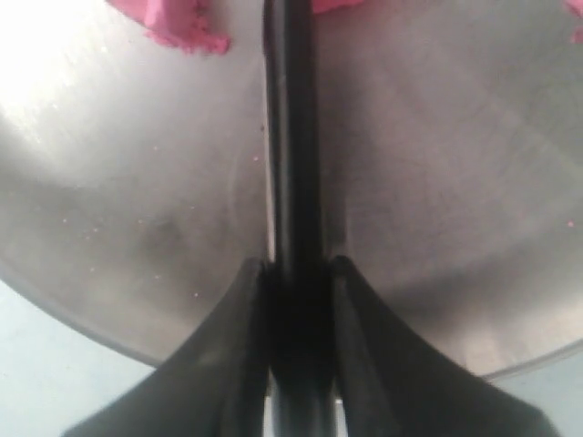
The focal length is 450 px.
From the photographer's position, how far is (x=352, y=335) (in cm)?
8.2

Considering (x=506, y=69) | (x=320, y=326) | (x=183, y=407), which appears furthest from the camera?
(x=506, y=69)

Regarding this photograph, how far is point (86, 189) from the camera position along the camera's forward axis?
5.00 inches

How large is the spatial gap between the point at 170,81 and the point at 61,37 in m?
0.03

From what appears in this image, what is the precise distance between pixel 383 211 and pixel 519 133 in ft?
0.13

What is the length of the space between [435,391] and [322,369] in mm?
18

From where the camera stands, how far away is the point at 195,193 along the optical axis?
0.12m

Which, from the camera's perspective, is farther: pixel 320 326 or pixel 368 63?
pixel 368 63

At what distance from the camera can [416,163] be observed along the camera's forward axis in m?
0.12

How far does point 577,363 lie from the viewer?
0.444 feet

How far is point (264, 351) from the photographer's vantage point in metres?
0.08

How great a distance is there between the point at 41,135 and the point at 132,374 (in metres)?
0.08

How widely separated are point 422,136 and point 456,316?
0.172ft

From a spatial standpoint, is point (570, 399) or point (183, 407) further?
point (570, 399)

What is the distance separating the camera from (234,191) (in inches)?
4.88

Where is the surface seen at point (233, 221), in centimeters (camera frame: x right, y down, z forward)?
(-1.6, 0.7, 12.6)

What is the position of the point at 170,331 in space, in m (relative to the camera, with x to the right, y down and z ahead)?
(-0.036, 0.040, 0.136)

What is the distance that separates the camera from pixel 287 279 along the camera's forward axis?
0.11m

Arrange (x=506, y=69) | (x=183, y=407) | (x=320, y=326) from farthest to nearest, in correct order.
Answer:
(x=506, y=69) > (x=320, y=326) > (x=183, y=407)

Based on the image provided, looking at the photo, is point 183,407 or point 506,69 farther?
point 506,69

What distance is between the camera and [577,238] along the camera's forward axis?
119mm

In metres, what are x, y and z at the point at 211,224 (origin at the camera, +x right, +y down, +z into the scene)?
(-0.022, 0.008, 0.127)
